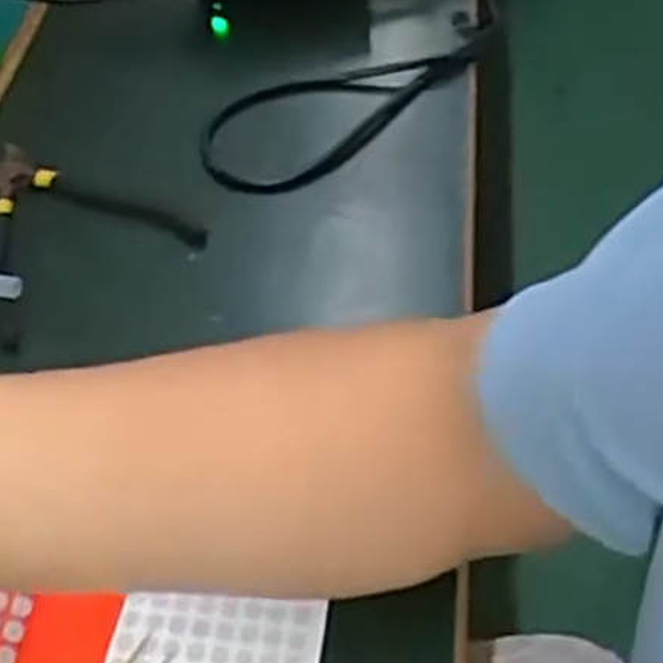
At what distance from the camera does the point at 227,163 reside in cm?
65.8

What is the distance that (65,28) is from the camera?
718mm

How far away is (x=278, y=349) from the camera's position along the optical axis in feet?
1.372

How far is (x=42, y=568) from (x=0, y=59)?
411 millimetres

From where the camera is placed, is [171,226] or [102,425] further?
[171,226]

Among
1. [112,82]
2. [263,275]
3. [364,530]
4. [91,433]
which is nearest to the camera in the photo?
[91,433]

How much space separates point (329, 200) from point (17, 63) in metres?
0.220

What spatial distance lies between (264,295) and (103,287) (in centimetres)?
8.5

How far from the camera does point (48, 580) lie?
1.228ft

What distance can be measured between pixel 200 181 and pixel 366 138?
3.99 inches

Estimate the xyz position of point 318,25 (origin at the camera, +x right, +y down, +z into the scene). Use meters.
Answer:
(-0.009, -0.212, 0.774)

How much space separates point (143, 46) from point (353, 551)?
451mm

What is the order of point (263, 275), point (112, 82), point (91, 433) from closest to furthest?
point (91, 433) → point (263, 275) → point (112, 82)

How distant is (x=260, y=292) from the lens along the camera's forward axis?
23.73 inches

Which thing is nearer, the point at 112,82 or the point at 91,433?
the point at 91,433

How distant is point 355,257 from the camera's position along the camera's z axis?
625 millimetres

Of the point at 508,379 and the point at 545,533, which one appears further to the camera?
the point at 545,533

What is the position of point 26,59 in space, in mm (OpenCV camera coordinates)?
(-192, -171, 694)

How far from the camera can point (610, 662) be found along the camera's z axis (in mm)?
708

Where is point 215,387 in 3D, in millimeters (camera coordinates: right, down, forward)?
(-40, 19, 393)

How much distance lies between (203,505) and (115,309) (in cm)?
22.0

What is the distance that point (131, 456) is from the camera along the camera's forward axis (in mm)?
374

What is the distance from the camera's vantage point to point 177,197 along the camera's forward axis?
0.653 meters
